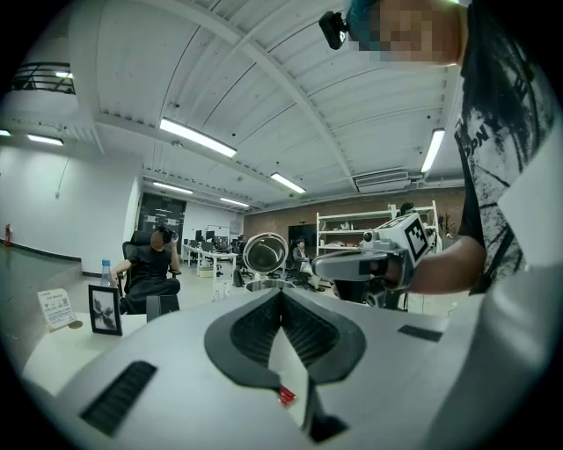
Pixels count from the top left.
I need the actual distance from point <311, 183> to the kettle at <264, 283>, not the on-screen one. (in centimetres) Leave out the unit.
385.1
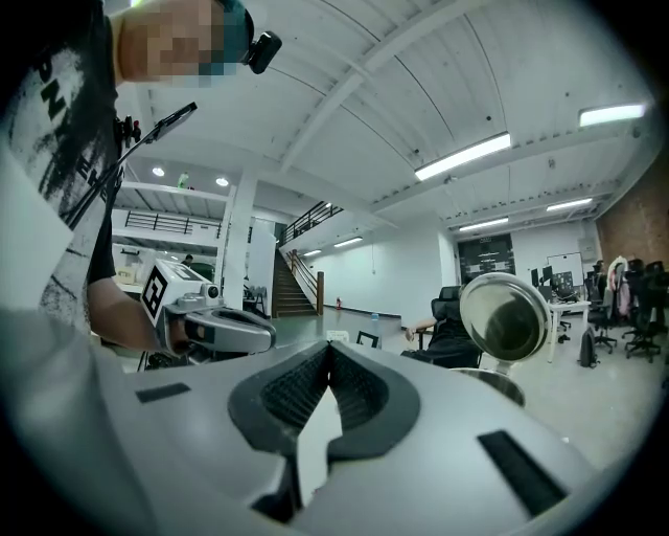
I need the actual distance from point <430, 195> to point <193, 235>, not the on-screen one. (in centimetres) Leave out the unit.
377.0
